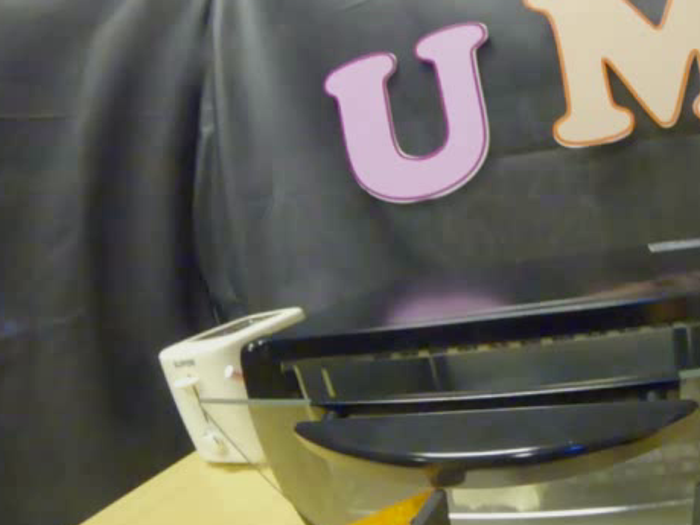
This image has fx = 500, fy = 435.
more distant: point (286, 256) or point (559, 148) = point (286, 256)
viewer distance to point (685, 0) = 0.509 m
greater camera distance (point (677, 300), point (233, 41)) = point (233, 41)
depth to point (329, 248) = 0.888 m
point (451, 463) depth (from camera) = 0.136 m
